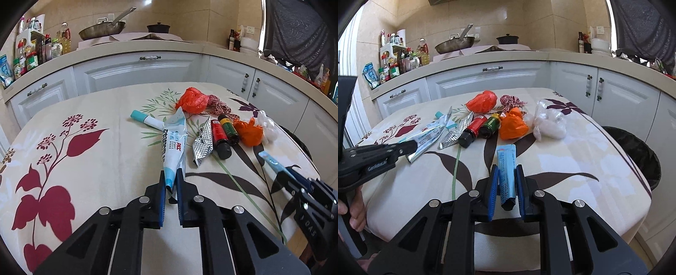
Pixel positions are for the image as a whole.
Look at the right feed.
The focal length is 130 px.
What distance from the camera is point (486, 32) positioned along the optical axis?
0.956 metres

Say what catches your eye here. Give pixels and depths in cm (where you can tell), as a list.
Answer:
- clear plastic bag (549, 122)
- black liner (638, 152)
- light blue tube (506, 166): 11.8 cm
- checked ribbon (511, 100): 29.7 cm

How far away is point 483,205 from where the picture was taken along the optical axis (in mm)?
71

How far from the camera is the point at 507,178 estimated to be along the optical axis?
0.352ft

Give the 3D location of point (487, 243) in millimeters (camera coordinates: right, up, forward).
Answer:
(-16, -85, 77)

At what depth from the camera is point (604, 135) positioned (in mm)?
188

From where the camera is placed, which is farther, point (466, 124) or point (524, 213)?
point (466, 124)

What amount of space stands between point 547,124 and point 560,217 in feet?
0.477

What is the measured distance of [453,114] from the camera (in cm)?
31.1

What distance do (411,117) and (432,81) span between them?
35.9 cm

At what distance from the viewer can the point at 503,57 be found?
0.659m

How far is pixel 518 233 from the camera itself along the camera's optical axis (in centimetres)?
8.4

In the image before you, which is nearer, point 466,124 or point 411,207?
point 411,207

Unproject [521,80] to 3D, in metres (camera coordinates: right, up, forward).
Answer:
(0.090, 0.360, 0.786)

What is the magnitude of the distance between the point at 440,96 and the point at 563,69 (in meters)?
0.761

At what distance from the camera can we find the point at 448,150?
18.6 centimetres

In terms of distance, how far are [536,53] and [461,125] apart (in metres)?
0.762

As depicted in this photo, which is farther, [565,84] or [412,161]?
[565,84]
